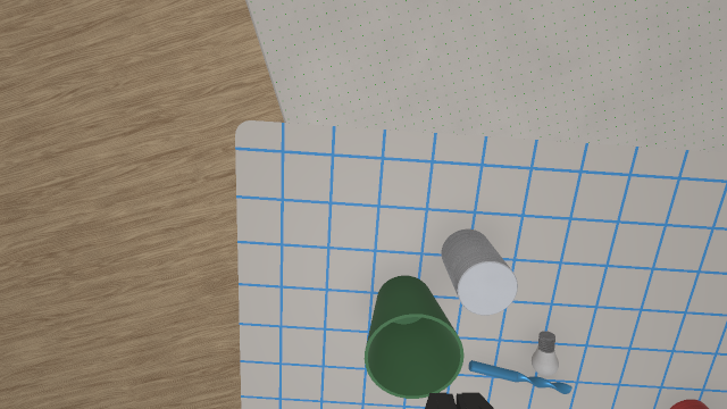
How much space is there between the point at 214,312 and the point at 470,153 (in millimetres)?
1170

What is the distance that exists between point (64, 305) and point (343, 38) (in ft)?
4.691

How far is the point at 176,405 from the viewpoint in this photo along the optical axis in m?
1.432

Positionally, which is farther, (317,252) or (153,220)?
(153,220)

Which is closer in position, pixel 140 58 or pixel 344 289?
pixel 344 289

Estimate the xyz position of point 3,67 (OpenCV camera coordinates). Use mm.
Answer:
(-987, -376, 1119)

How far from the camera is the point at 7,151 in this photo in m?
1.184

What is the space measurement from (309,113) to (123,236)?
3.672 ft

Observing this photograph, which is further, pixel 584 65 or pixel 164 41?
pixel 164 41

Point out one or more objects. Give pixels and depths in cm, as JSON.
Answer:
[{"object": "bulb", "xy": [545, 355], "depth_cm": 44.1}, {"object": "cup", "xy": [411, 342], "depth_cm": 42.6}, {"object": "cylinder", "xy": [478, 273], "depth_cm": 34.9}]

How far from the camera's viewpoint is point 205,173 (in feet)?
3.927

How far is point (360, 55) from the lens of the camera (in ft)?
1.240

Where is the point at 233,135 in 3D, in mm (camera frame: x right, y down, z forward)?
(-372, -197, 1165)

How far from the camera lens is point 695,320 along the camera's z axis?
0.453m

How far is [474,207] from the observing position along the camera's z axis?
1.372ft

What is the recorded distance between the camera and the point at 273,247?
0.433m

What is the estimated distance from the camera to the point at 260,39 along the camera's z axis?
37.5 cm

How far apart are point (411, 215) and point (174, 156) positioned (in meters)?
0.981
